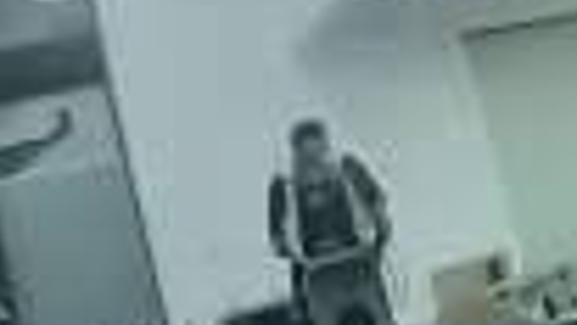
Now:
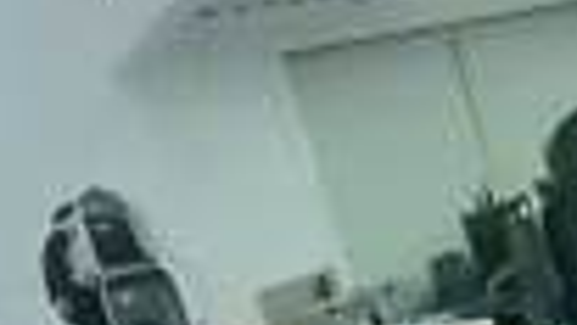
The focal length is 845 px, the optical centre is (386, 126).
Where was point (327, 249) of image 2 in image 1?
[502, 231]
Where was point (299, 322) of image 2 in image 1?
[471, 304]
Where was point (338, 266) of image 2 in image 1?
[512, 249]
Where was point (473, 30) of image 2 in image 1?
out of view
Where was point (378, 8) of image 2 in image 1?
out of view
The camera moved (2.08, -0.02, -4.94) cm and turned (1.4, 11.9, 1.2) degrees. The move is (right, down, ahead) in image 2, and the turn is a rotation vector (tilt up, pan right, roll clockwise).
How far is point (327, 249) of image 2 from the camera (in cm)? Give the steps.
In image 1: (502, 231)
Lens distortion: small
Corrected for the turn = (502, 231) rotated by (-1.4, -11.9, -1.2) degrees = (328, 251)
Shift in y = 251 − 249 = 2 px, too small to triangulate
Estimated depth ≈ 624.1 cm
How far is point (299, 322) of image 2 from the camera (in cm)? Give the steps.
In image 1: (471, 304)
Lens distortion: small
Corrected for the turn = (471, 304) rotated by (-1.4, -11.9, -1.2) degrees = (299, 326)
Shift in y = 326 − 322 = 4 px, too small to triangulate
Estimated depth ≈ 300.2 cm
